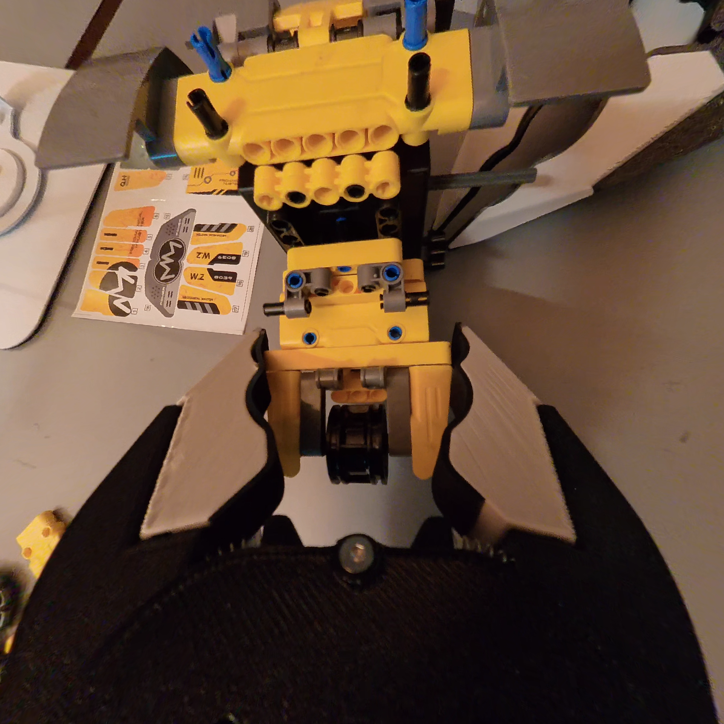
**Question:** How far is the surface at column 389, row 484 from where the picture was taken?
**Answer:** 172 mm

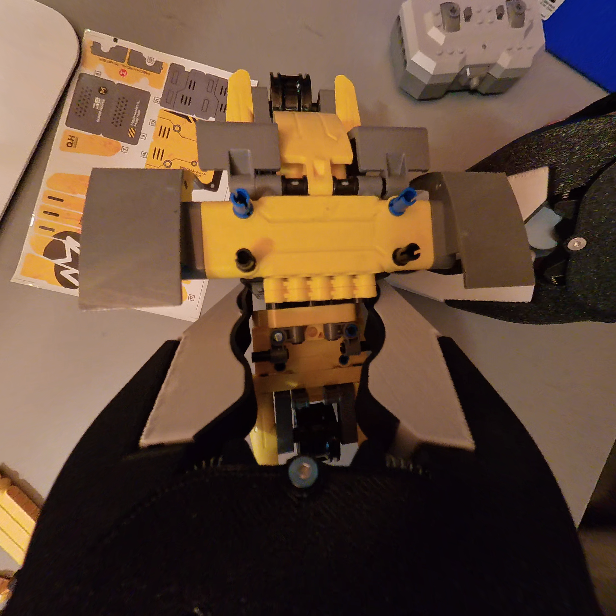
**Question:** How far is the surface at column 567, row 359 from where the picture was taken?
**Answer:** 218 mm

